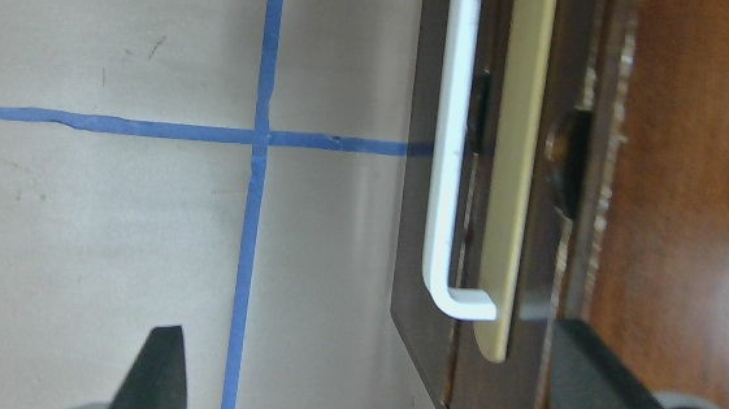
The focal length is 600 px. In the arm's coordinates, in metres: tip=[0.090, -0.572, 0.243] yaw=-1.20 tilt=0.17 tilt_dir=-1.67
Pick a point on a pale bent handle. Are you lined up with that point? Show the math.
Pale bent handle: at (459, 303)
Where the gripper would land: (282, 138)
Gap right in the image ~ 0.062 m
Gap up in the image ~ -0.041 m
Image right, in the arm's axes = (cos(yaw), sin(yaw)) = (cos(-1.20), sin(-1.20)) = (0.362, -0.932)
Image up, in the arm's axes = (-sin(yaw), cos(yaw)) = (0.932, 0.362)
Move = gap right * image right + gap up * image up = 0.062 * (0.362, -0.932) + (-0.041) * (0.932, 0.362) = (-0.016, -0.073) m
Target = tip + move = (0.090, -0.572) + (-0.016, -0.073) = (0.074, -0.645) m
Length of the move = sqrt((-0.016)**2 + (-0.073)**2) = 0.075 m
Lined up (within 0.02 m)? 0.075 >= 0.02, so no
